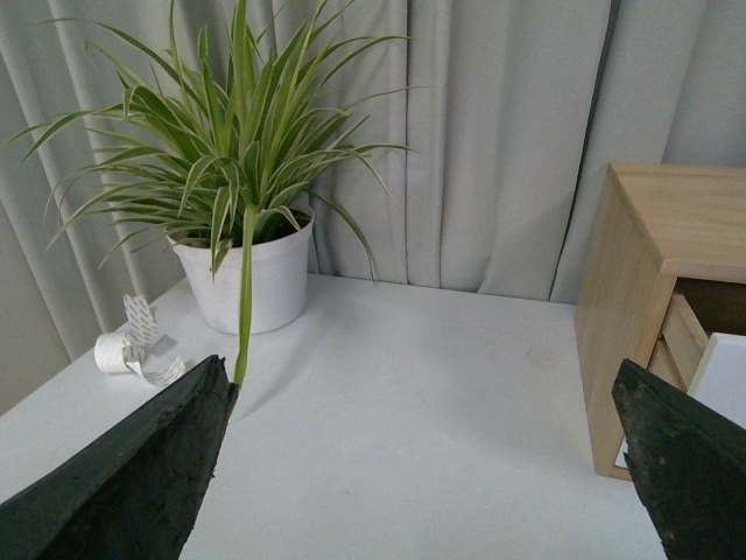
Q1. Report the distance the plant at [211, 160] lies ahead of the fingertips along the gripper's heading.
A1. Roughly 33 cm.

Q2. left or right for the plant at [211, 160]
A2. Left!

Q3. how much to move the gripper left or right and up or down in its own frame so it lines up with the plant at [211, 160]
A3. Left by 15 cm, down by 4 cm.

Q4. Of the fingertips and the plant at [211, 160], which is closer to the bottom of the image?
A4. The fingertips.

